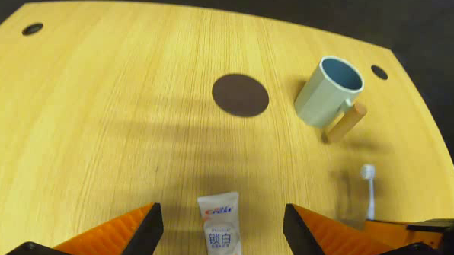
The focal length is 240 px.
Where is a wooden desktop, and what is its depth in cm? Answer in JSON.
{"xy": [80, 129], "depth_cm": 32.4}
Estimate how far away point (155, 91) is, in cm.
40.2
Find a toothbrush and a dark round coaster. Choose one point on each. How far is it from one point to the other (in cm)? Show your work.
Toothbrush: at (369, 190), depth ~ 34.6 cm
Dark round coaster: at (240, 94), depth ~ 42.8 cm
Offset across the image ~ 29.3 cm
Depth offset = 42.8 - 34.6 = 8.2 cm
Distance = sqrt(offset across the image**2 + depth offset**2) = sqrt(29.3**2 + 8.2**2) = 30.4 cm
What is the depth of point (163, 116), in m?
0.38
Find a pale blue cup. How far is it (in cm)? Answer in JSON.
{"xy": [329, 91], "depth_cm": 33.6}
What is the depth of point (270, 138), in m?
0.39
